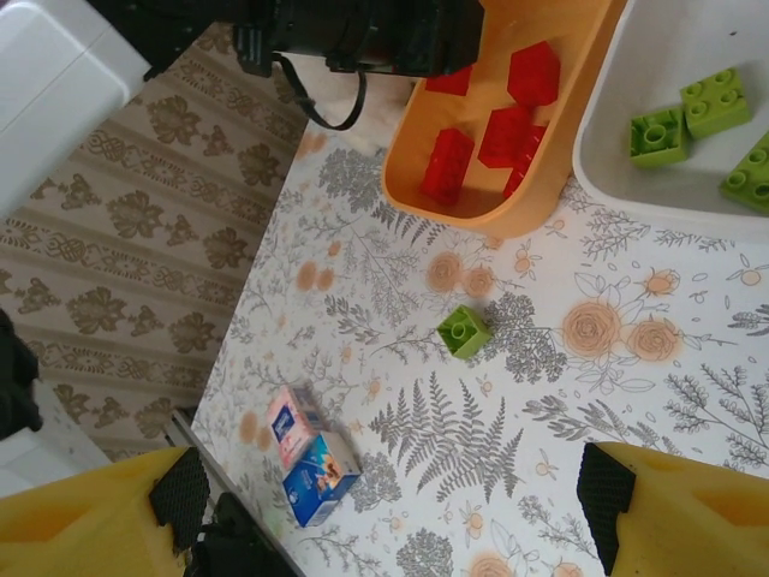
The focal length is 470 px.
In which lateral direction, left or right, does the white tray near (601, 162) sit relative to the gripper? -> right
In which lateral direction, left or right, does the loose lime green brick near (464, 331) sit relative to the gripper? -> right
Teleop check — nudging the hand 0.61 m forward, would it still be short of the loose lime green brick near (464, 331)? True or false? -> false
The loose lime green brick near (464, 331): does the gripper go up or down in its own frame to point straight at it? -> down
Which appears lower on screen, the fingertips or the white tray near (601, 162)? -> the fingertips
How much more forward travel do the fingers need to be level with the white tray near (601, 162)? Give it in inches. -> 9.8
